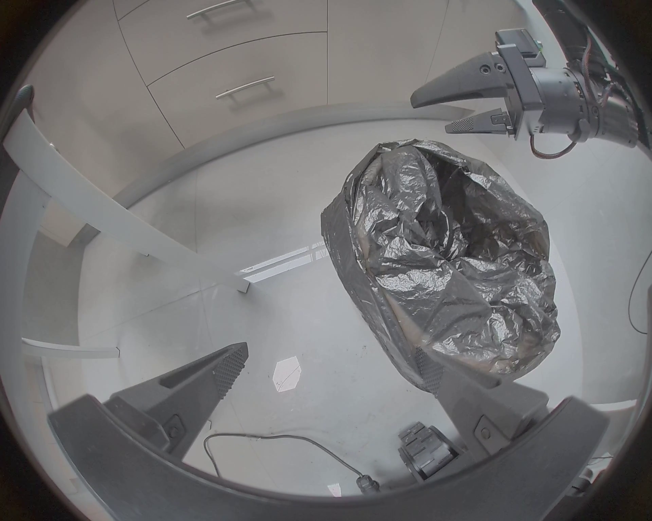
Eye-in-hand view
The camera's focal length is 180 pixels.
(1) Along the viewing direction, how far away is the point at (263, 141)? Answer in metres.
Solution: 0.530 metres from the camera.
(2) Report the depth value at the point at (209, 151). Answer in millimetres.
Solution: Looks like 468 millimetres.
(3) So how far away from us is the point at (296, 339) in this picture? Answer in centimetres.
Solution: Roughly 33.1 centimetres.
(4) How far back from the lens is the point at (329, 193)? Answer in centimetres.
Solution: Somewhere near 45.0 centimetres.
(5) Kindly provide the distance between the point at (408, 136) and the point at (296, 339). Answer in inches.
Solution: About 31.2 inches, straight-line.
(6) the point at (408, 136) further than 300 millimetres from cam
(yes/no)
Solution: yes
